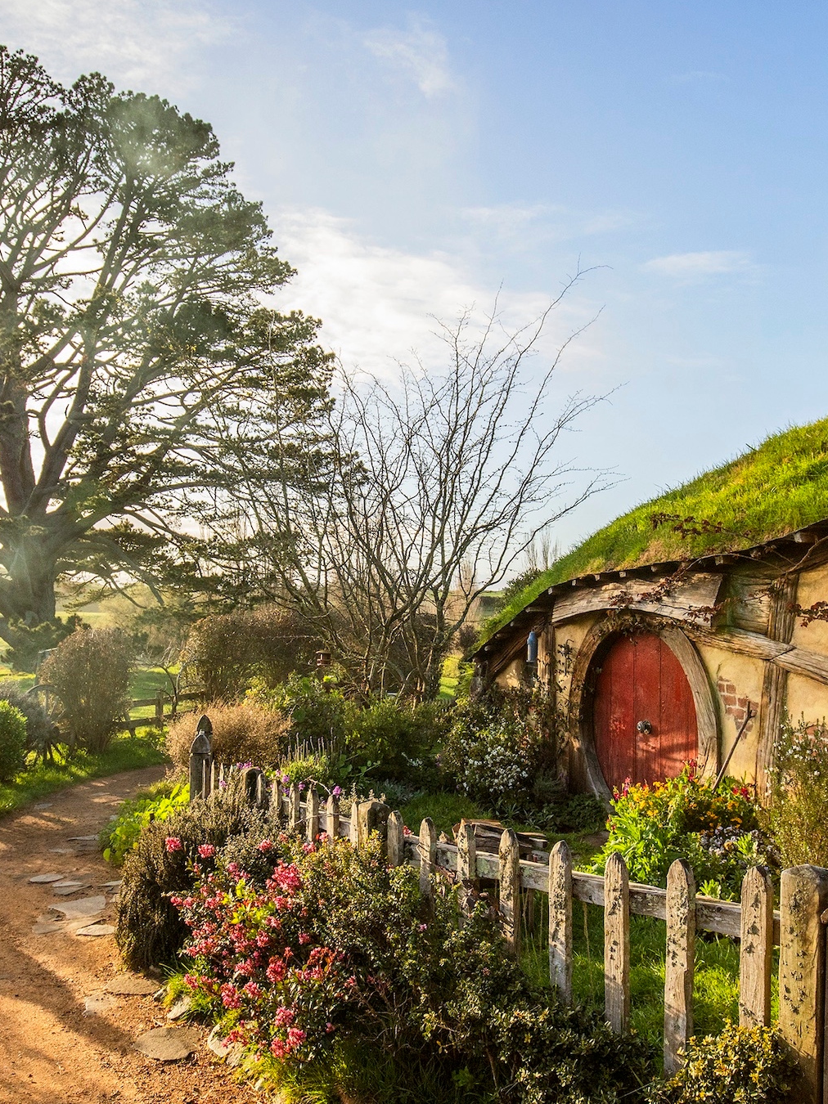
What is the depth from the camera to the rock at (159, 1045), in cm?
513.3
